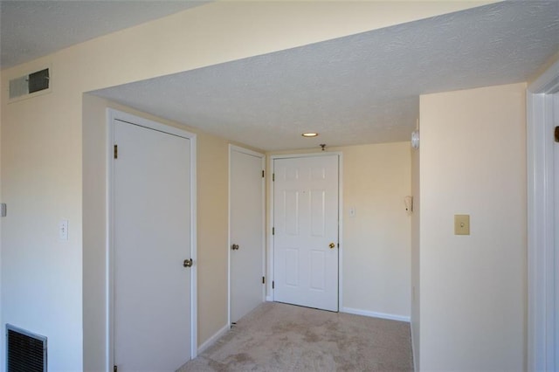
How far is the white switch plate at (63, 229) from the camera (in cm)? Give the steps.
Opposite edges: (63, 220), (63, 240)
Real span ≈ 12.4 cm
Span in pixels = 240 − 220 = 20 px
Focal length ≈ 280 px
Distance = focal length × real span ÷ span in pixels = 280 × 12.4 ÷ 20 = 173.6 cm
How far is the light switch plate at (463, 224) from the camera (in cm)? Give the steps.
Opposite edges: (462, 214), (462, 235)
Real span ≈ 11.6 cm
Span in pixels = 235 − 214 = 21 px
Distance = focal length × real span ÷ span in pixels = 280 × 11.6 ÷ 21 = 154.7 cm
